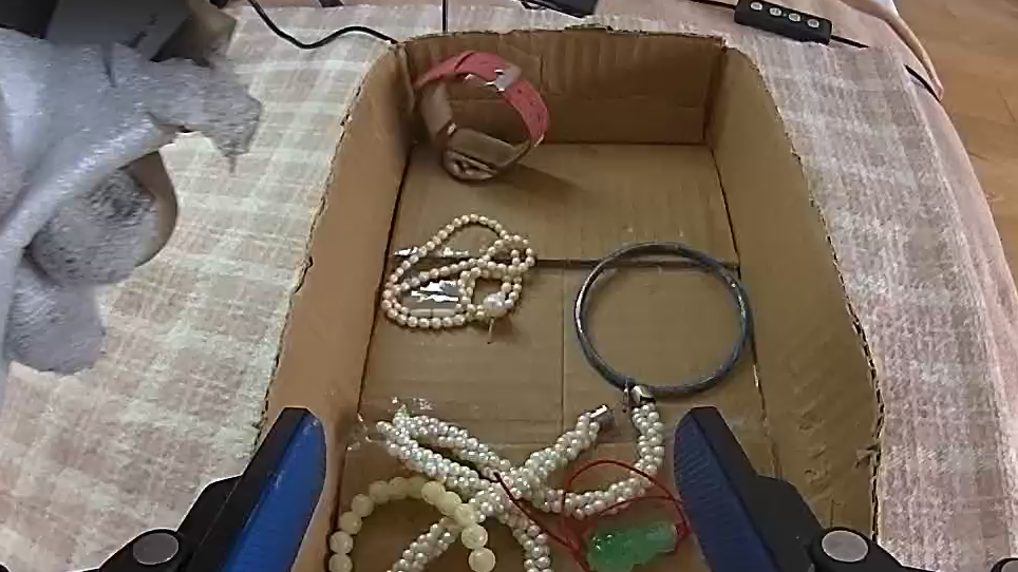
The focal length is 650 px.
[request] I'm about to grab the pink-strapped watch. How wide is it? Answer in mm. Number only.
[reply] 57
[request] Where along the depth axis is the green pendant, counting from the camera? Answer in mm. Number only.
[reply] 191
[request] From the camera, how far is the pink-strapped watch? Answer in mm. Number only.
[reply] 305
